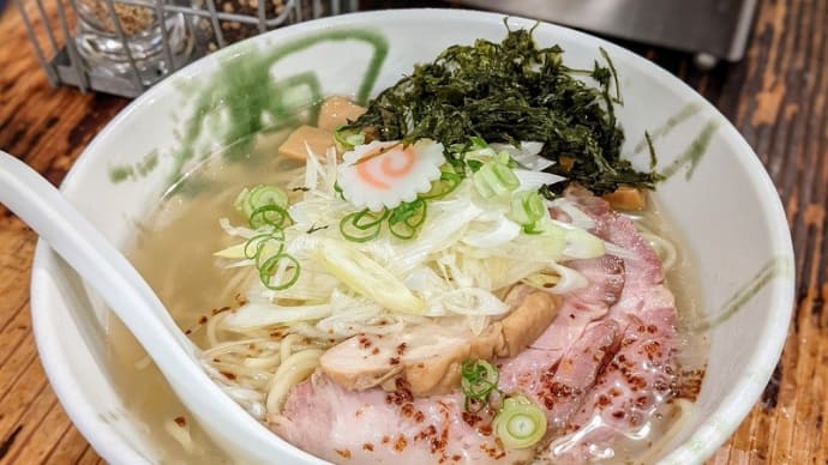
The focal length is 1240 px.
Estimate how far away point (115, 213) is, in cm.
36.6
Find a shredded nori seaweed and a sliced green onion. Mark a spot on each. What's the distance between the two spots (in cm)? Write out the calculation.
Shredded nori seaweed: at (513, 109), depth ≈ 37.2 cm
Sliced green onion: at (520, 423), depth ≈ 32.0 cm
Gap in the image plane ≈ 8.6 cm
Depth gap = 37.2 - 32.0 = 5.2 cm
Total distance = √(gap in the image plane² + depth gap²) = √(8.6² + 5.2²) = 10.0 cm
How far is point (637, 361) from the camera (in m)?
0.339
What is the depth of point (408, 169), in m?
0.348
